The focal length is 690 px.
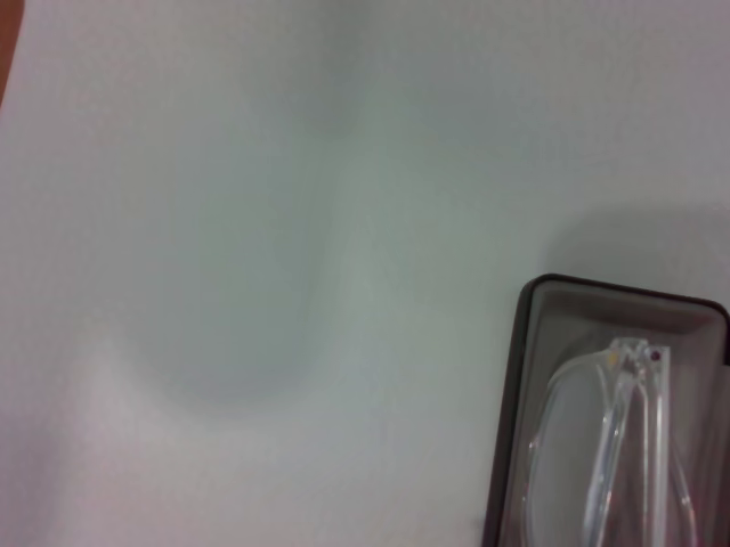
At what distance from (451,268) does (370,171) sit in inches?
1.78

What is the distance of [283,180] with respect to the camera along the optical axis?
0.24m

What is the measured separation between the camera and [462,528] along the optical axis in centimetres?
23.7

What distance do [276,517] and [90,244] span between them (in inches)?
4.44

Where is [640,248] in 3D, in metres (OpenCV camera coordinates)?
(0.096, -0.010, 0.250)

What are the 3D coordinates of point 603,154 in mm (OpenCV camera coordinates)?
(84, -44, 254)

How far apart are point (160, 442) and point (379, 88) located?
0.15 metres

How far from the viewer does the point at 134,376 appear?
23.5 cm

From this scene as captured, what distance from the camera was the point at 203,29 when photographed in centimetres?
24.9

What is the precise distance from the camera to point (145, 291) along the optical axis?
9.40 inches

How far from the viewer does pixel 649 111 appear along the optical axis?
257 mm

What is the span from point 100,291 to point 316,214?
7.8 cm

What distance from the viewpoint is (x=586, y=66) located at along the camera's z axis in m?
0.26

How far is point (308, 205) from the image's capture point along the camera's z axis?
0.24 m

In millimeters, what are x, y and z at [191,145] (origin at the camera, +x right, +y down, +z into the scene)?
(-64, -46, 245)

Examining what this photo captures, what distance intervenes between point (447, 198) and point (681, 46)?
10.6cm

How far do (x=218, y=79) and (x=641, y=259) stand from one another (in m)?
0.17

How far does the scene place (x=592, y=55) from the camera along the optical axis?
258 mm
